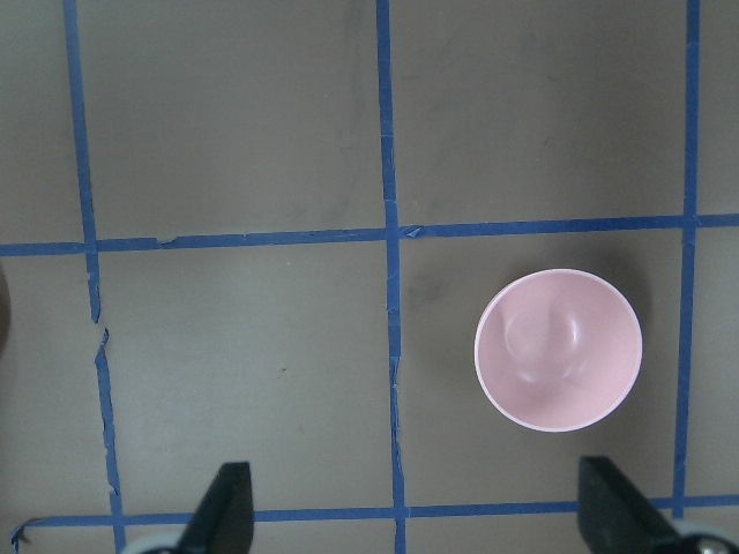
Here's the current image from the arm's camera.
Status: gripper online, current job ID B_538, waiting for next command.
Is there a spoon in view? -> No, there is no spoon in view.
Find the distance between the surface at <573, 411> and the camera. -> 40.4cm
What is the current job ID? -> B_538
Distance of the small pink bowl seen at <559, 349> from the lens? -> 43.5cm
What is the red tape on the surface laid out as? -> The tape is blue, not red, and it is laid out as a grid.
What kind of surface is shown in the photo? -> A plain grey-brown flat surface
